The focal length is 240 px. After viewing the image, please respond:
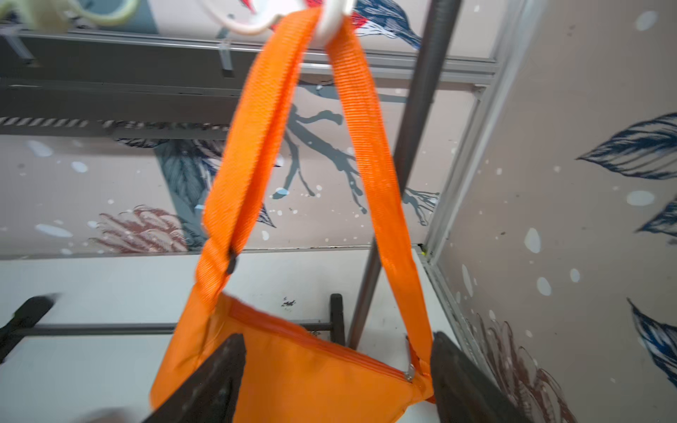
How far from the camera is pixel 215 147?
0.498 meters

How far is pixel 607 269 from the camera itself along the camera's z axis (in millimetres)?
262

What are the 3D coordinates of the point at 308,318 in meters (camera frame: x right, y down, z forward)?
(-0.056, 0.209, 0.484)

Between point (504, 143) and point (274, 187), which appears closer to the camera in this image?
point (504, 143)

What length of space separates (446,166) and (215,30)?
51.8 centimetres

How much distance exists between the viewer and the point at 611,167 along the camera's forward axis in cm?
25.7

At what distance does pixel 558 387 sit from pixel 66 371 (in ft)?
2.469

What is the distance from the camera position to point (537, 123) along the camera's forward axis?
0.357 m

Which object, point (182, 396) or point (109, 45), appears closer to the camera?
point (182, 396)

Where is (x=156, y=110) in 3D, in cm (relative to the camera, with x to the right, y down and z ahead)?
(-22.1, -11.3, 29.1)

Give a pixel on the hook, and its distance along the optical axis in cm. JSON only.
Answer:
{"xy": [329, 17], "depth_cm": 10.9}

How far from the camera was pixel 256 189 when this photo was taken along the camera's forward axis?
0.475 feet

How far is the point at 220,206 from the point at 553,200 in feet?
1.347

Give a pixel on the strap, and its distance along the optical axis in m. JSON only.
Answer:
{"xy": [365, 145], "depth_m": 0.142}

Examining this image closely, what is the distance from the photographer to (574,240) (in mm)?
297

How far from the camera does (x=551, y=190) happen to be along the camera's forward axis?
32.9cm

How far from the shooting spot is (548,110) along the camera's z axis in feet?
1.111

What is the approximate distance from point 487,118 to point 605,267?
0.975ft

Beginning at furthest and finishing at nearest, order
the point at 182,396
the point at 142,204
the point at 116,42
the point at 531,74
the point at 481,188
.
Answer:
the point at 142,204 > the point at 481,188 > the point at 531,74 > the point at 116,42 > the point at 182,396
